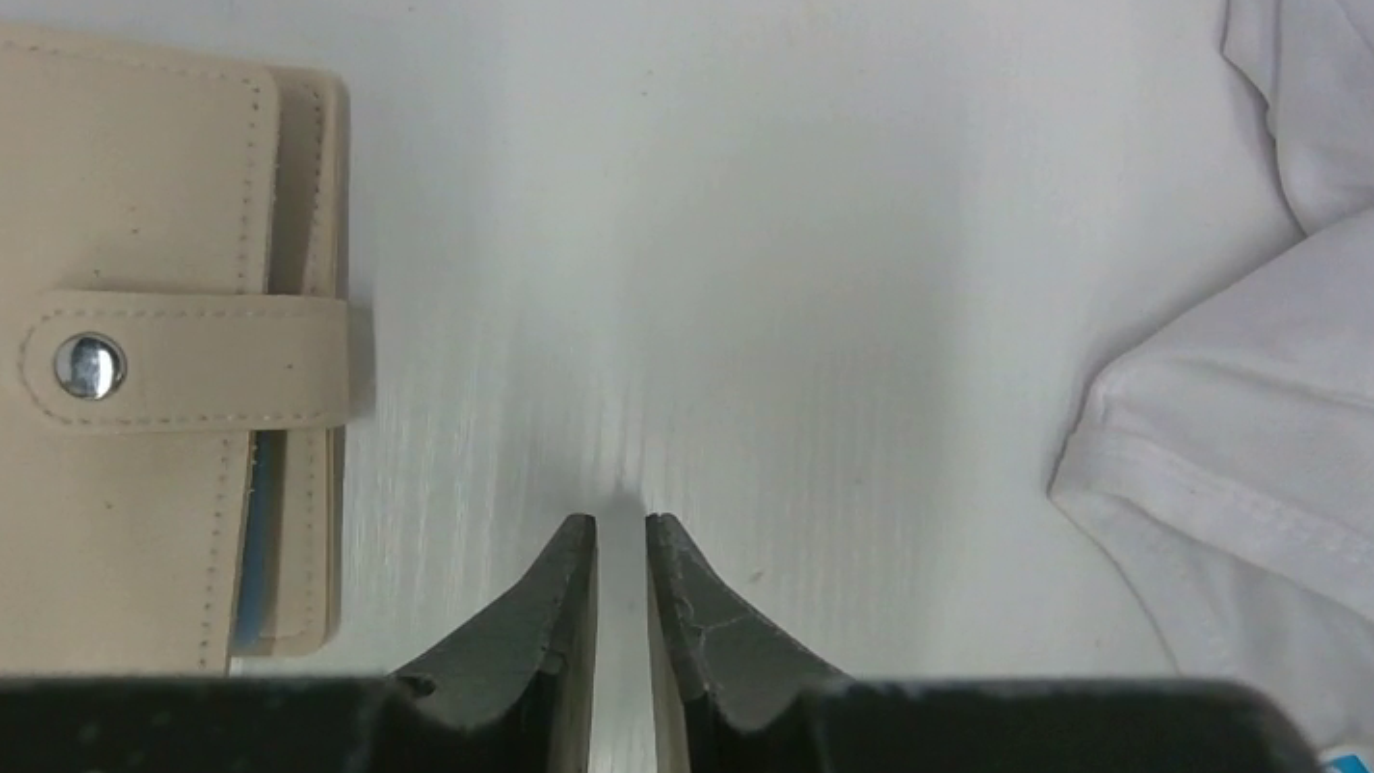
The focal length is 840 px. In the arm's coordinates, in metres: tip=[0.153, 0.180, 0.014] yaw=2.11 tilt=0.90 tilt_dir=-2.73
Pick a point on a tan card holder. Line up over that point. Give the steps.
Tan card holder: at (83, 317)
Spot straight below the gripper: (609, 521)
Offset right in the image ≈ -0.084 m
Offset up in the image ≈ 0.034 m
Image right, in the arm's axes = (cos(yaw), sin(yaw)) = (cos(2.11), sin(2.11)) = (-0.513, 0.858)
Image up, in the arm's axes = (-sin(yaw), cos(yaw)) = (-0.858, -0.513)
Move = offset right × image right + offset up × image up = -0.084 × (-0.513, 0.858) + 0.034 × (-0.858, -0.513) = (0.014, -0.090) m
New position = tip + move = (0.153, 0.180) + (0.014, -0.090) = (0.167, 0.090) m
Distance to move = √(0.014² + (-0.090)²) = 0.091 m
Lined up to begin with (within 0.02 m)? 0.091 ≥ 0.02, so no
